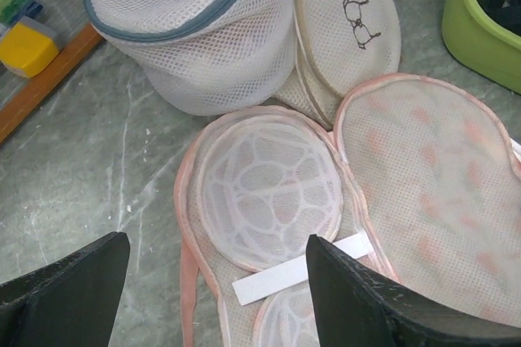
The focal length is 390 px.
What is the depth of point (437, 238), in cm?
38.1
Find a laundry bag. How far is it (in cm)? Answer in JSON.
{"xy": [206, 31], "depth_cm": 29.7}
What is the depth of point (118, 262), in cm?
14.0
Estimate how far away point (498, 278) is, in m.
0.371
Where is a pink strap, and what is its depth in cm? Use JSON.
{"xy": [190, 270], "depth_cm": 36.1}
